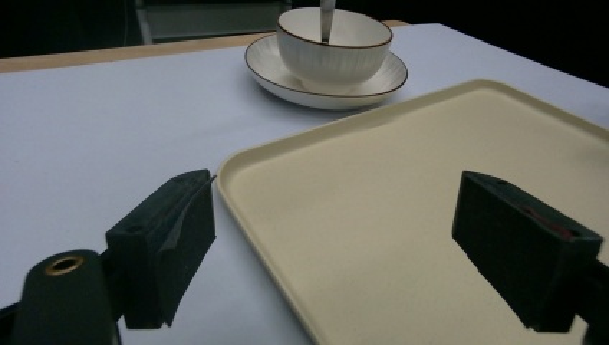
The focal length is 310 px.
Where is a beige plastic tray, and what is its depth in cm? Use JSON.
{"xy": [339, 194], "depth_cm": 23.2}
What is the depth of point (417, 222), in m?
0.220
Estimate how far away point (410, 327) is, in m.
0.165
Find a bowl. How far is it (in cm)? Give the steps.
Location: (335, 65)
Opposite edges: (277, 46), (385, 55)
Size in pixels = √((385 - 277)² + (55 - 46)²) = 108 px
Physical size ≈ 10.2 cm
Depth = focal length · physical size / size in pixels = 310 · 10.2 / 108 = 29.3 cm
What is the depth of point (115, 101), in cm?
30.0
